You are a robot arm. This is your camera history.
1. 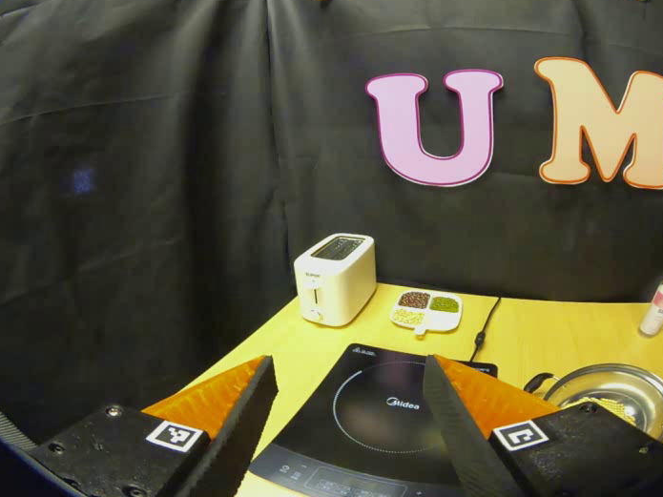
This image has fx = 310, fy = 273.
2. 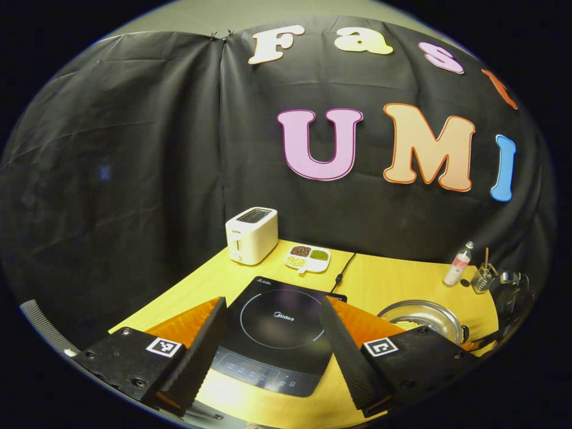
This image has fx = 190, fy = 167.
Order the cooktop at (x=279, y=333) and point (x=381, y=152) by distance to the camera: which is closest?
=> the cooktop at (x=279, y=333)
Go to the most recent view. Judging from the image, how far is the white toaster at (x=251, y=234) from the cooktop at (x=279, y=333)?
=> ~345mm
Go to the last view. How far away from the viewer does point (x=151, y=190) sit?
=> ~538mm
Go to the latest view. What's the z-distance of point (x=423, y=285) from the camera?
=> ~474mm
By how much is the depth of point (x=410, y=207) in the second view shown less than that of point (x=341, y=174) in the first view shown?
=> 169mm
